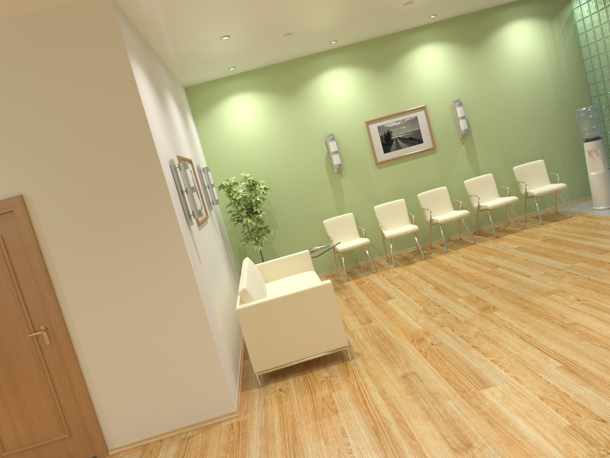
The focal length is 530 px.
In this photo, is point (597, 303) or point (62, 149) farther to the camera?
point (597, 303)

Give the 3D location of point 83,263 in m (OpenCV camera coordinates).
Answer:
(-1.68, 0.26, 4.00)

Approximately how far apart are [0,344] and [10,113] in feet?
5.68

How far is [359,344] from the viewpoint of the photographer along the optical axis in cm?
505

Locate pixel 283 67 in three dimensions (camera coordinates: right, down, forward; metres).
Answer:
(-0.33, -2.45, 7.99)

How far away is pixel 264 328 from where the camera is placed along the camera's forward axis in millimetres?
4612

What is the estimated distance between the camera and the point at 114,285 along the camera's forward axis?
13.2ft

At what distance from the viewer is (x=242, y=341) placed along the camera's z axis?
6.00 metres

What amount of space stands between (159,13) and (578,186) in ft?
23.3

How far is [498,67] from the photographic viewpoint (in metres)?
8.31

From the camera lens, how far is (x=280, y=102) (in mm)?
8045

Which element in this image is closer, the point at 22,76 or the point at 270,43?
the point at 22,76

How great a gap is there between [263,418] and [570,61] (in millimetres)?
7519

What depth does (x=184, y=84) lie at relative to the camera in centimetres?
771

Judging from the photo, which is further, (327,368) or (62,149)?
(327,368)

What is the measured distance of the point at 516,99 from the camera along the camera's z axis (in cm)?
838

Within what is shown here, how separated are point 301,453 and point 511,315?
240 centimetres

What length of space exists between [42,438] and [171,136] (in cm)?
276

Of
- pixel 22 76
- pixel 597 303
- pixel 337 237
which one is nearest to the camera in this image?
pixel 22 76

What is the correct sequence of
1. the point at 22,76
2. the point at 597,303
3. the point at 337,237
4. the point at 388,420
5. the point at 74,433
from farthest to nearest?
the point at 337,237, the point at 597,303, the point at 74,433, the point at 22,76, the point at 388,420

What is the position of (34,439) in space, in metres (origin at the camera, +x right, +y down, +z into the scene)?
(-2.10, 1.63, 4.10)

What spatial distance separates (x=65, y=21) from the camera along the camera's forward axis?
3822mm

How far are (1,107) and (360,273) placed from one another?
17.4 feet
